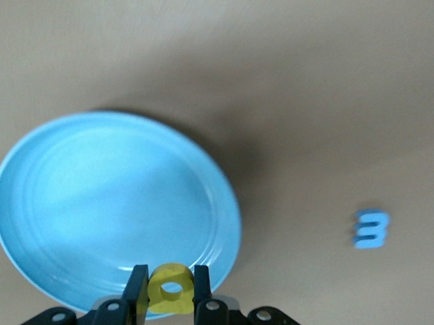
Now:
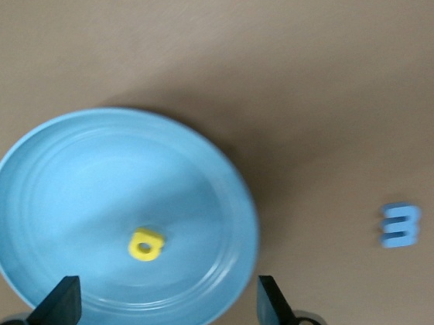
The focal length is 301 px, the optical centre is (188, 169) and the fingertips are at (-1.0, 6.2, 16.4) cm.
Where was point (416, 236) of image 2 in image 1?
[383, 239]
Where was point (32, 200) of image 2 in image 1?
[34, 190]
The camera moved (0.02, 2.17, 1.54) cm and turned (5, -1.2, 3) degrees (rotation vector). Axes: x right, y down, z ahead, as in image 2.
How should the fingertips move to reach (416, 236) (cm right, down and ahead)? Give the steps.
In image 1: (383, 239)
Lens distortion: small
With the camera's turn undone = (383, 239) rotated by (-5, 1.2, -3) degrees = (401, 258)
Shift in y = 258 - 236 = 22 px
Pixels from centre = 258 - 169 = 89 px
Depth = (focal length · move down - pixels from centre · move ahead) / shift = (301 · 2.17 - 89 · 1.54) / 22 = (653.17 - 137.06) / 22 = 516.11 / 22 = 23.5 cm
Right of the camera ≈ 18.0 cm
Down from the camera ≈ 5.3 cm
From the fingertips = (right, down, depth) - fingertips = (18.0, 5.3, 23.5) - (-1.0, 6.2, 16.4) = (19.0, -0.9, 7.1) cm
Is that point where the fingertips would close? no
